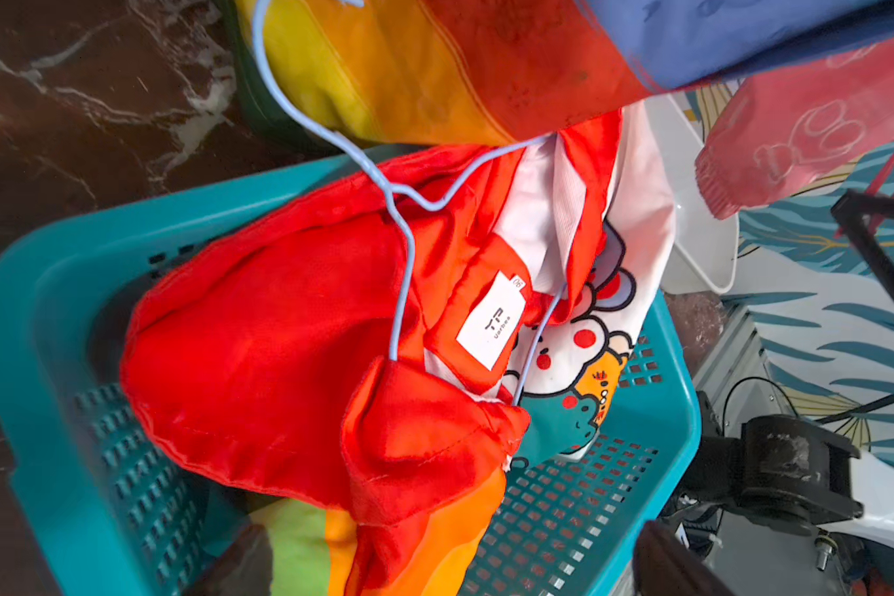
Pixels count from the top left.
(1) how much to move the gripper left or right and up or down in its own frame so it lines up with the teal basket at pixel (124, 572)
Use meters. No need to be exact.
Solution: 0.10 m left and 0.05 m down
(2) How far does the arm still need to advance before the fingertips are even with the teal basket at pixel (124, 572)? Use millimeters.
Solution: 22 mm
